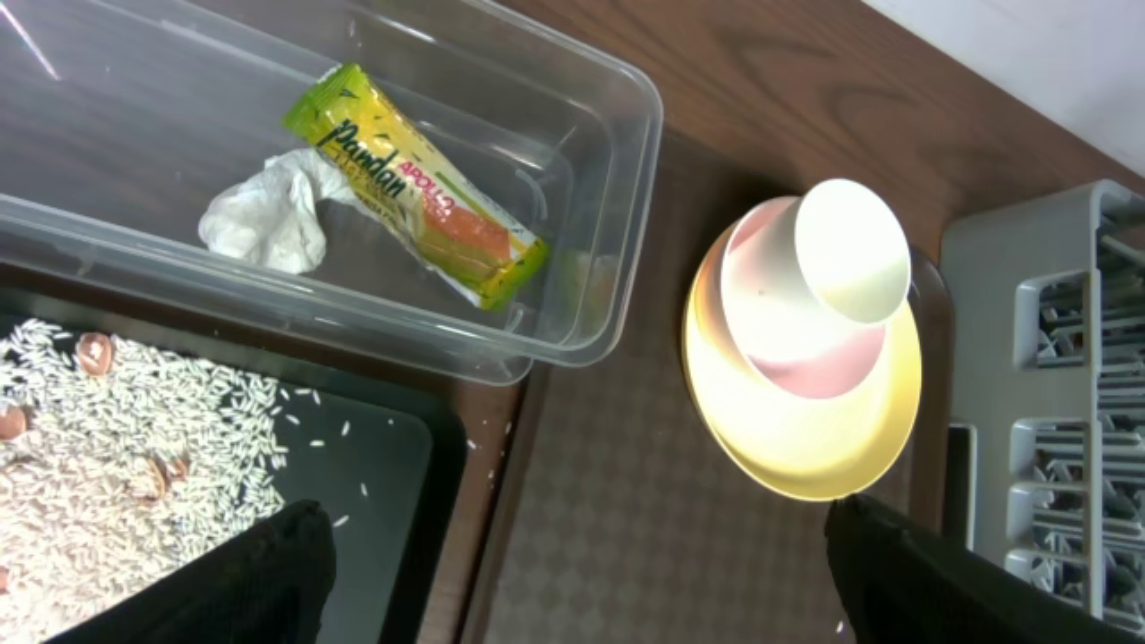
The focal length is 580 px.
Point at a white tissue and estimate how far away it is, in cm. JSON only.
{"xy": [260, 229], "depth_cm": 24.7}
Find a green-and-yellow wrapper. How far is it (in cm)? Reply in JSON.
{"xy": [455, 229], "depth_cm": 29.8}
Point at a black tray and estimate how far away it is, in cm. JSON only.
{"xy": [399, 455], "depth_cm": 28.8}
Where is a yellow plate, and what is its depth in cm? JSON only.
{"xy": [816, 448], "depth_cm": 37.4}
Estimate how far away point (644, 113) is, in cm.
25.1
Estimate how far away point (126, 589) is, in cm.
23.9
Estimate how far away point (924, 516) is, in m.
0.394
